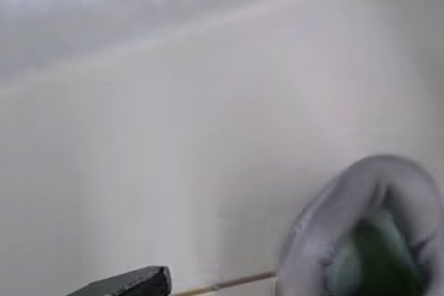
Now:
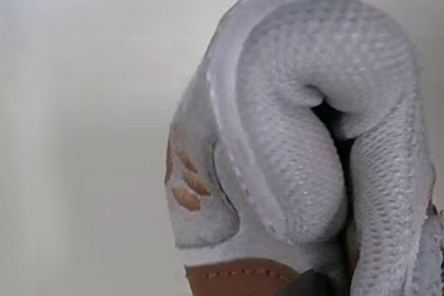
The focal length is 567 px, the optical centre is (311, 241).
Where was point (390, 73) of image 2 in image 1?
moved
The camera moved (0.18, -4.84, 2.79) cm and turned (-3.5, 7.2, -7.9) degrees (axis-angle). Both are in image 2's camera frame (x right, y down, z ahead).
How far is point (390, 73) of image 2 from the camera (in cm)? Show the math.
Match in image 1: it moved, so can't triangulate
Estimated depth ≈ 6.9 cm
